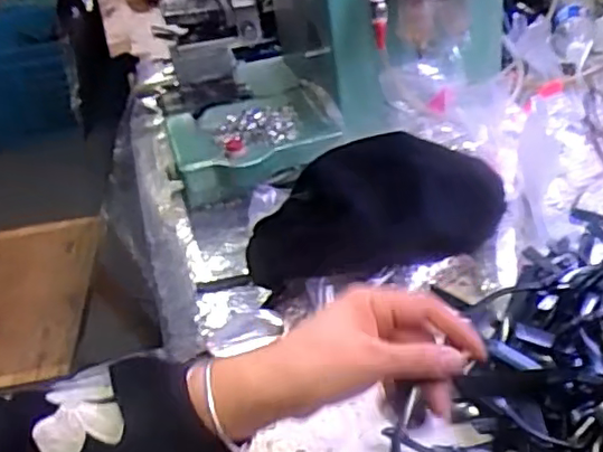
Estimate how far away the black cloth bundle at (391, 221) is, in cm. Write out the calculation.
Edge pixels: (245, 250), (504, 190)
Actual size ≈ 27.7 cm
Apparent size = √((504 - 245)² + (250 - 190)²) = 266 px
Focal length ≈ 680 px
Distance from the camera = focal length × actual size / apparent size = 680 × 27.7 / 266 = 70.8 cm
